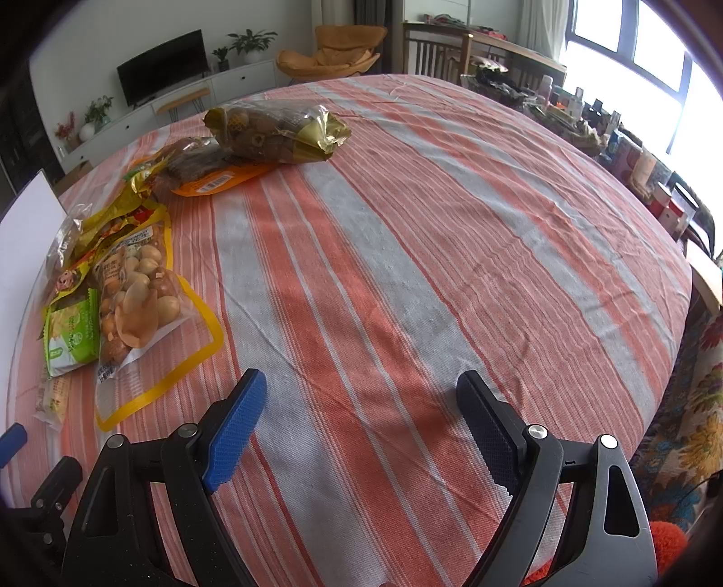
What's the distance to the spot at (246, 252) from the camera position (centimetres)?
16.4
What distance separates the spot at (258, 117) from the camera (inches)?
7.3
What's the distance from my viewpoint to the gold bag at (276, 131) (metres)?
0.190
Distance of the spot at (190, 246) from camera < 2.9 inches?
No.
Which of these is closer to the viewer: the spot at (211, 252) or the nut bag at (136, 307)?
nut bag at (136, 307)
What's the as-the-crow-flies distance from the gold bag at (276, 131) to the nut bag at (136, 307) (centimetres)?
16.8
